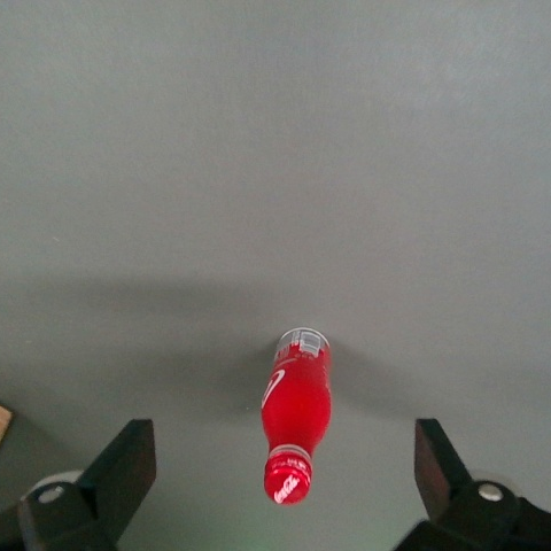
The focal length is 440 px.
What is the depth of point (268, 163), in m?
0.383
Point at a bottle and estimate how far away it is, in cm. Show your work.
Position in the image: (295, 404)
Edges: (262, 416), (330, 416)
Apparent span = 330 - 262 = 68 px
Actual span ≈ 4.6 cm
Depth = focal length · actual span / apparent span = 440 · 4.6 / 68 = 29.8 cm
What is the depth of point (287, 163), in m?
0.383
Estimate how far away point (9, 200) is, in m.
0.393
